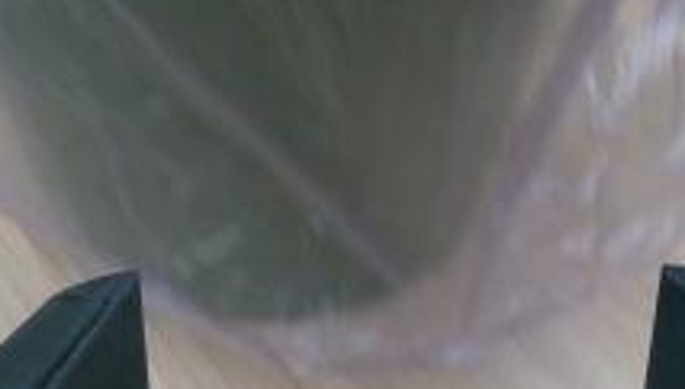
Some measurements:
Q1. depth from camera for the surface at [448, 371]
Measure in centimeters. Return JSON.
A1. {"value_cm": 20.7}

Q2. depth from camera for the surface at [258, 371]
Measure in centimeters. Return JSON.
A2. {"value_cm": 20.2}

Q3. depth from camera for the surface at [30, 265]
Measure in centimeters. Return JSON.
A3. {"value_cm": 22.5}

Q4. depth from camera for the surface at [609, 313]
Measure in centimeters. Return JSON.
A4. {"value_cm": 22.7}

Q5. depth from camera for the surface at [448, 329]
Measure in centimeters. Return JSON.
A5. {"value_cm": 20.6}

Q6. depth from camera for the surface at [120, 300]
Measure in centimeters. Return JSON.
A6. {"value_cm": 8.8}

